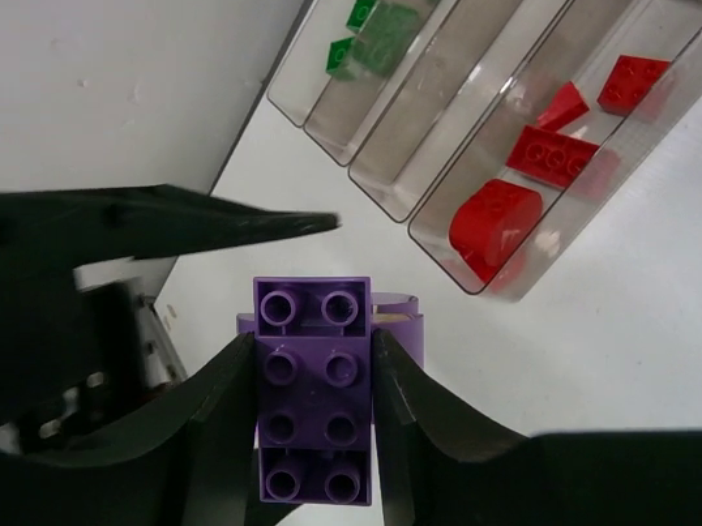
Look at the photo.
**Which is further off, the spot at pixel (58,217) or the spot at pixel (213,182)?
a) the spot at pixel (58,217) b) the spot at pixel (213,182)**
b) the spot at pixel (213,182)

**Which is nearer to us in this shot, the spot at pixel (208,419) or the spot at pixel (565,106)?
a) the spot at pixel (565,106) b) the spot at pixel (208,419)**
b) the spot at pixel (208,419)

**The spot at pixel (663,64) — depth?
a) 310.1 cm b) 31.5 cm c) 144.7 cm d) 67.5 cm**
b) 31.5 cm

